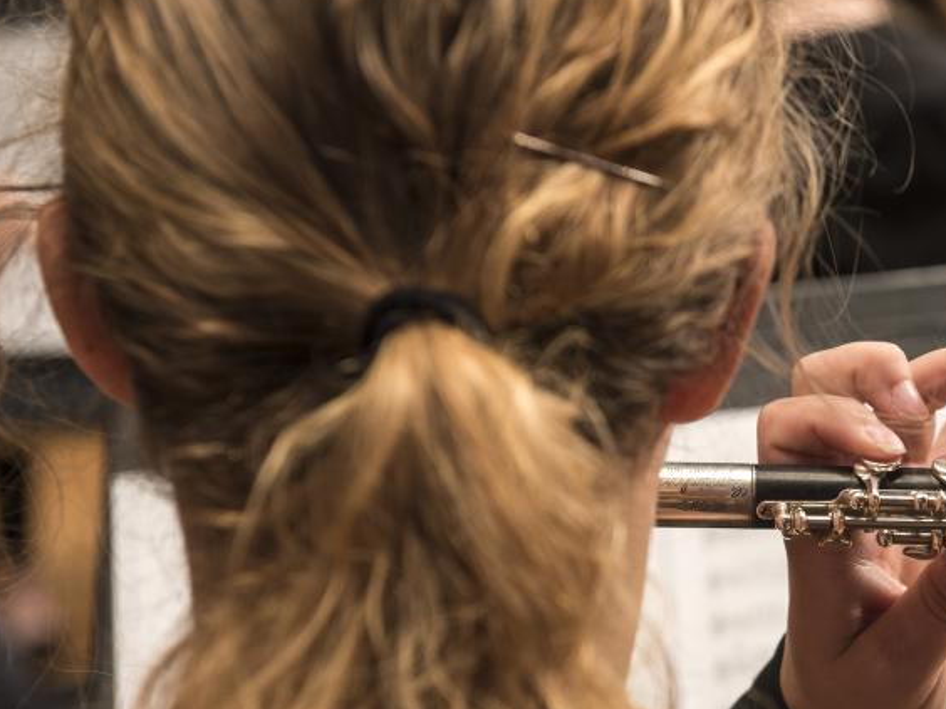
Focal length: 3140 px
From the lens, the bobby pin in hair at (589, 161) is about 88.5 cm away.
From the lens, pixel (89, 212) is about 89.7 cm away.
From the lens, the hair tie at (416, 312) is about 86.5 cm away.
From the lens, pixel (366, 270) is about 87.2 cm away.
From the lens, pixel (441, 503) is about 85.4 cm away.
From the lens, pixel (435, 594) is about 85.8 cm away.
